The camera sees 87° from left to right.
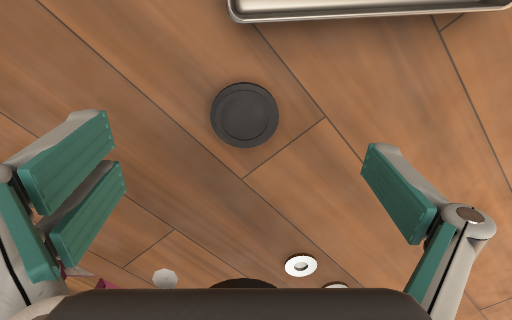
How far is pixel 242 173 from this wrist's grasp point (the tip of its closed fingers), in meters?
0.104

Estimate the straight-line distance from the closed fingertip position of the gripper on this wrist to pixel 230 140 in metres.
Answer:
0.080

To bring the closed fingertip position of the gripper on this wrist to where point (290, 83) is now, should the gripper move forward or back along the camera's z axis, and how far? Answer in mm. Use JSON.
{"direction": "forward", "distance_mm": 63}

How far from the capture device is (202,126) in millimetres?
211

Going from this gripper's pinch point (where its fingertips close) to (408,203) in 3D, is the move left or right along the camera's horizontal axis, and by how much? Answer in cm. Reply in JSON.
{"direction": "right", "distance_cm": 6.2}

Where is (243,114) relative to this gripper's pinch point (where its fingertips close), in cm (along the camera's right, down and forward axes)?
(-0.3, -3.2, 6.9)

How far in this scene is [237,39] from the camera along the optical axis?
17.9 cm

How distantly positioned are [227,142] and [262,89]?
0.050 meters

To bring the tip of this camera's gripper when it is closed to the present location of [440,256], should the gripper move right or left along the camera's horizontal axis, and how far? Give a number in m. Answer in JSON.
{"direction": "right", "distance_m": 0.056}

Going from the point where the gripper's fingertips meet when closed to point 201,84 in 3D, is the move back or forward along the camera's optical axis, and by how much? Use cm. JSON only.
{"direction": "forward", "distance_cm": 6.1}

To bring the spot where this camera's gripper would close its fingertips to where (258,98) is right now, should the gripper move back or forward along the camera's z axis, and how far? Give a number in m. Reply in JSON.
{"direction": "forward", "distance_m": 0.061}

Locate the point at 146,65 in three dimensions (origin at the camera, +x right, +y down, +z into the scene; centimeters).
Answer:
(-7.5, -6.5, 18.6)

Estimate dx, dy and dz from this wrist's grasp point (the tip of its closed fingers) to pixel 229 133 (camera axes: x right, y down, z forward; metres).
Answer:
(-0.015, -0.018, 0.077)

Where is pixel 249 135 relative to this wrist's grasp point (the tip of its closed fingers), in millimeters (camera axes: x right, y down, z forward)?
(1, -17, 78)

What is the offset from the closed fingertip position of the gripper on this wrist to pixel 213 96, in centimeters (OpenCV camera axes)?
(-2.5, -4.5, 6.6)

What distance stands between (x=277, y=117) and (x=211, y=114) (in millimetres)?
50

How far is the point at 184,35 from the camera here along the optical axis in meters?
0.177

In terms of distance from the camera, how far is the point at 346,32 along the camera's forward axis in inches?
7.02

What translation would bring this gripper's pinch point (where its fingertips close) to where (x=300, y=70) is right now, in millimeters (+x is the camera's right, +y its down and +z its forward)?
(38, -61, 58)

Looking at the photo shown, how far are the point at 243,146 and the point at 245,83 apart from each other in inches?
1.98
